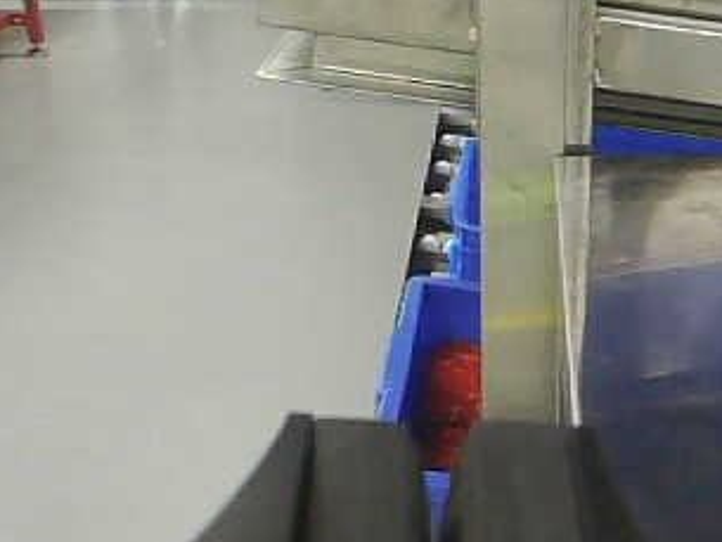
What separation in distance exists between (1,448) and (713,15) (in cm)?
114.3

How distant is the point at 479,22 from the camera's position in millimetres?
631

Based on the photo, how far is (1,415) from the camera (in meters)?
1.592

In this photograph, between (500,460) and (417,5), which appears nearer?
(500,460)

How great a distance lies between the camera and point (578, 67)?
0.630m

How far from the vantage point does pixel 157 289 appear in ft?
6.355

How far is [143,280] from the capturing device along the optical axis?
6.464ft

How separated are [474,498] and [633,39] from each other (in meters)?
0.571

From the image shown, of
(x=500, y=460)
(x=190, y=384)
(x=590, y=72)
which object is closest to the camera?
(x=500, y=460)

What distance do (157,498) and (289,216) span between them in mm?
892

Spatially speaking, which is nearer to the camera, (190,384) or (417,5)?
(417,5)

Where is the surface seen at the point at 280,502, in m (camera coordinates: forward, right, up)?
(0.101, -0.007, -0.020)

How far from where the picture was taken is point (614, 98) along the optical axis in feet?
2.144

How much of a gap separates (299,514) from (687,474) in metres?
0.285

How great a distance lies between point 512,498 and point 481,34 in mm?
553

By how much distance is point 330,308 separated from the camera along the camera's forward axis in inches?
72.69

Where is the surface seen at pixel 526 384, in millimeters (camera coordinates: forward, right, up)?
(596, 85, -58)

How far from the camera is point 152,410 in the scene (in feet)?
5.178

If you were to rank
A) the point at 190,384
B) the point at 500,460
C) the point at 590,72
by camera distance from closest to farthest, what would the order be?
the point at 500,460 → the point at 590,72 → the point at 190,384

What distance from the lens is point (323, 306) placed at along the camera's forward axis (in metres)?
1.854

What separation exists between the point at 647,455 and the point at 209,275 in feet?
5.393

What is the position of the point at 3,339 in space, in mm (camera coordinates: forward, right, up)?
(1800, -539, -103)
